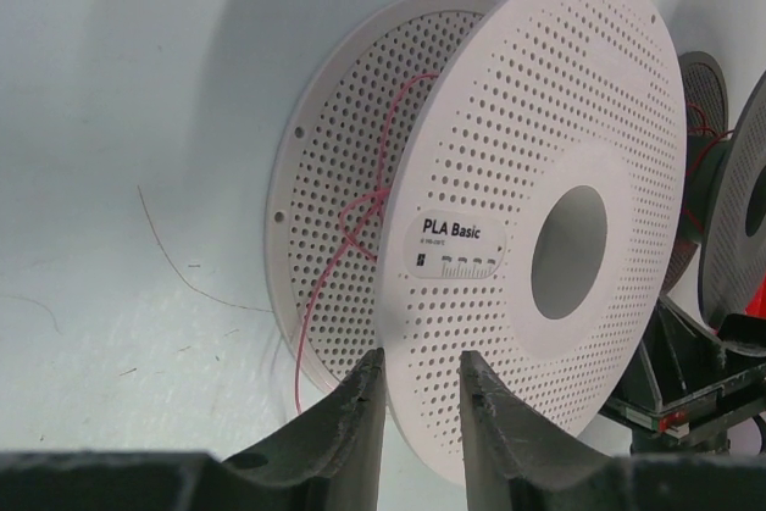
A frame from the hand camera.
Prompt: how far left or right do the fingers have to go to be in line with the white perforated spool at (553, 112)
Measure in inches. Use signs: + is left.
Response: -1.6

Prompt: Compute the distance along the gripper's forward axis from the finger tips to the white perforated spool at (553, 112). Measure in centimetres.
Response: 7.0

